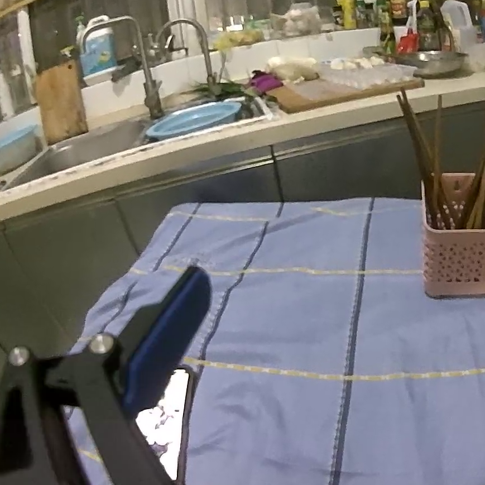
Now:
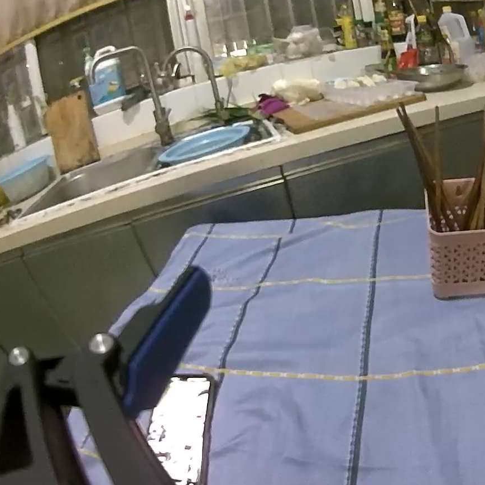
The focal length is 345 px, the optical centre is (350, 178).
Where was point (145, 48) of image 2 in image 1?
[140, 19]
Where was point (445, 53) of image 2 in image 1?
[445, 40]
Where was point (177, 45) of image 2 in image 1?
[172, 17]
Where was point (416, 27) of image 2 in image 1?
[418, 12]
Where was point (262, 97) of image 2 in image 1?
[255, 73]
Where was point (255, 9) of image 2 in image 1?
out of view
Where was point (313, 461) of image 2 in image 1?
[293, 463]
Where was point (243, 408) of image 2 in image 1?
[222, 404]
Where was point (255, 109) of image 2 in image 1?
[248, 85]
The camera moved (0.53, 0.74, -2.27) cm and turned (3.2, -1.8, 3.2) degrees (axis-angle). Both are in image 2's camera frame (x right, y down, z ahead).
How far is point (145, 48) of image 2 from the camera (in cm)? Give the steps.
Match in image 1: (140, 19)
Lens distortion: too large to triangulate
Depth by eye ≈ 105.4 cm
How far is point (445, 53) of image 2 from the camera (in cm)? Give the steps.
Match in image 1: (445, 40)
Lens distortion: too large to triangulate
Depth by eye ≈ 118.9 cm
